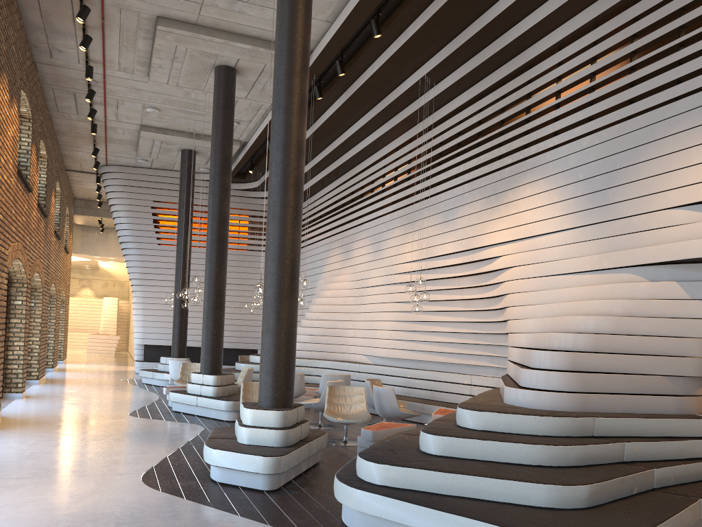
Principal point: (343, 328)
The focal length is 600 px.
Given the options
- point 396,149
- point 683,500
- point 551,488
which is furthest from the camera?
point 396,149

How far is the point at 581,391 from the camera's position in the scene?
17.8ft

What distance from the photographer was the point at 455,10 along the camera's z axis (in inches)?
309

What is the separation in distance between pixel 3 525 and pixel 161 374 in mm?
10564

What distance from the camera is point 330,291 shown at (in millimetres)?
14219

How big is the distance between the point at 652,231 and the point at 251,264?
13911mm

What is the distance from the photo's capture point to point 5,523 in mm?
4441

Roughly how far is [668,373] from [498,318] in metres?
3.65

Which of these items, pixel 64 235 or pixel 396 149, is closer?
pixel 396 149

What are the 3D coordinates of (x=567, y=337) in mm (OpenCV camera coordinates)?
(2167, 81, 5866)

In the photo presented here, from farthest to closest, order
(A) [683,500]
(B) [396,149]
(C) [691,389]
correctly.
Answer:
(B) [396,149]
(C) [691,389]
(A) [683,500]

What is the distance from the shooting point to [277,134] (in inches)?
246

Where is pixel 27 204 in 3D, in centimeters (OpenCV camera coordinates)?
(-570, -223, 1088)

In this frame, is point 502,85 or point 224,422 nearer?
point 502,85

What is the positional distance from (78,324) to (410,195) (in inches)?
1123

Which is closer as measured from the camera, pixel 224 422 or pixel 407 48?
pixel 407 48

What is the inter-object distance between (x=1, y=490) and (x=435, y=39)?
7.78m

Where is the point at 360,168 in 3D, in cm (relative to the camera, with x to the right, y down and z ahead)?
(37, -365, 1375)

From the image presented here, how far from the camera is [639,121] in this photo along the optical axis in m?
6.29

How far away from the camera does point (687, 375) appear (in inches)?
219

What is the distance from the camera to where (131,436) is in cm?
808

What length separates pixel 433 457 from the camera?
4844 millimetres

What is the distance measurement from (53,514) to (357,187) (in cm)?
1067
